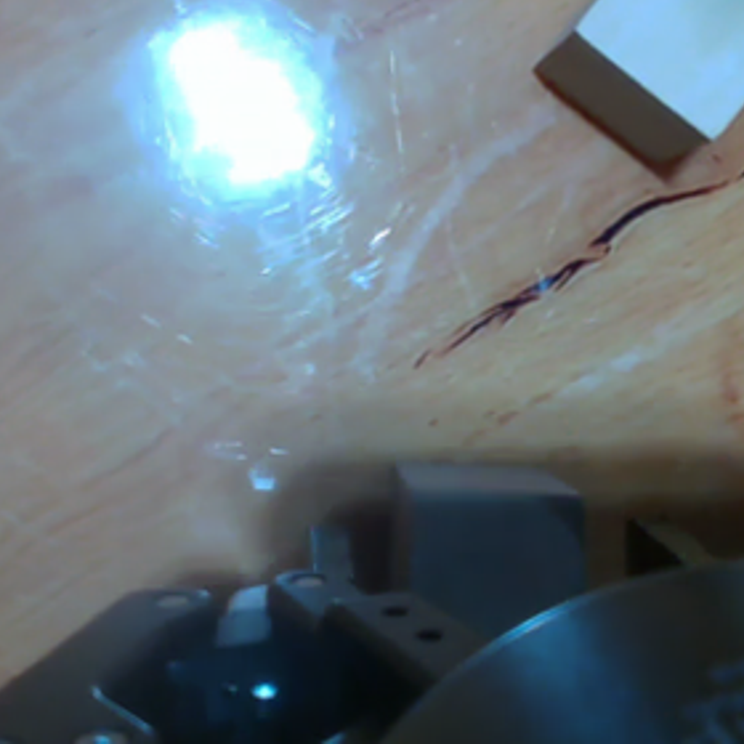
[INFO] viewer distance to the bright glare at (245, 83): 22.9cm
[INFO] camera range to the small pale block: 19.9cm
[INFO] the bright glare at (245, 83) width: 2.8cm
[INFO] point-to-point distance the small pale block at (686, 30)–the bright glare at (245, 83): 8.0cm
